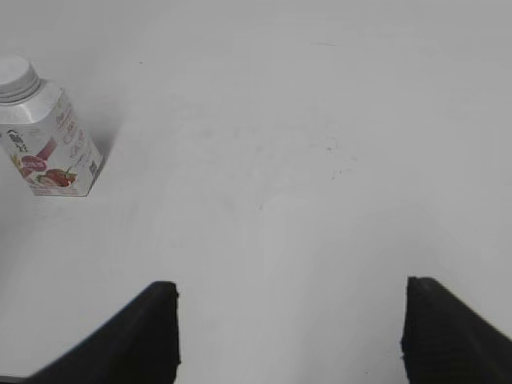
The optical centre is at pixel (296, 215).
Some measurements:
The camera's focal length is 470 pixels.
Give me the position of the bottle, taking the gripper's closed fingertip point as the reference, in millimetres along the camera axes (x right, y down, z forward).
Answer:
[-211, -102, 262]
